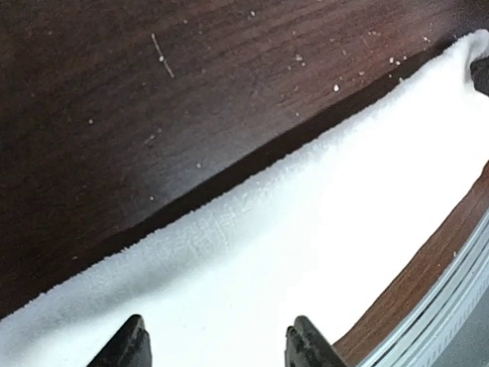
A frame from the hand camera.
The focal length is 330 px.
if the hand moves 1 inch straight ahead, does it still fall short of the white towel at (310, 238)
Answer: yes
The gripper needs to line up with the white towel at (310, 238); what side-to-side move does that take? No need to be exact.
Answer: It's 4 centimetres right.
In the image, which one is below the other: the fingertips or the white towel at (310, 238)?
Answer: In the image, the fingertips are below the white towel at (310, 238).
